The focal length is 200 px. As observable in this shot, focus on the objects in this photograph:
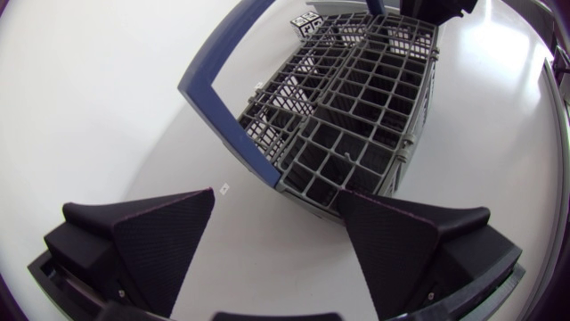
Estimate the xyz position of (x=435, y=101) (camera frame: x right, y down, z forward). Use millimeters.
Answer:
(225, -62, 215)

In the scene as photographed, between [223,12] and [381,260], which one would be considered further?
[223,12]

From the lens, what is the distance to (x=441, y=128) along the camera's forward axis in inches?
7.69

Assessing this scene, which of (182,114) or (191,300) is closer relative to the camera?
(191,300)

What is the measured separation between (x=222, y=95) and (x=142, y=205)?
1.532 feet

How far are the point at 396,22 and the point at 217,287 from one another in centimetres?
40.8

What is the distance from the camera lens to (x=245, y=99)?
1.393 ft

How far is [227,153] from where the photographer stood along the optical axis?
36.1 cm

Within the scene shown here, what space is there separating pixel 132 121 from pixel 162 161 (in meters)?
0.176

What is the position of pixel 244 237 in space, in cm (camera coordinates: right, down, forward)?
(-4.4, 12.7, 25.6)

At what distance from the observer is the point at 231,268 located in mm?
238

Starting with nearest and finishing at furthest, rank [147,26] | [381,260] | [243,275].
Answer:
[381,260], [243,275], [147,26]

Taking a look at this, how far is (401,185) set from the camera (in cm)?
19.5

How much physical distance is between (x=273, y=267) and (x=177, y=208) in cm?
19.6

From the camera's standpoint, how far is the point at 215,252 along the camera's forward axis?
0.263 m

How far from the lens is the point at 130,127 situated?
497mm

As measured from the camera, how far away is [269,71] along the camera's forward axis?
438 mm

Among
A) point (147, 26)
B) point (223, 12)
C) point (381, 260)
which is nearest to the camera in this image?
point (381, 260)

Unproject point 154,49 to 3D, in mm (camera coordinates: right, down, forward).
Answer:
(-360, -282, 468)

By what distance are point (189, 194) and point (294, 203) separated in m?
0.184

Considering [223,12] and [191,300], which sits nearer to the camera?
[191,300]

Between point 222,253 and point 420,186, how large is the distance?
0.276 metres

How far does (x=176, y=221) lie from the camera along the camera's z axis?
66 mm
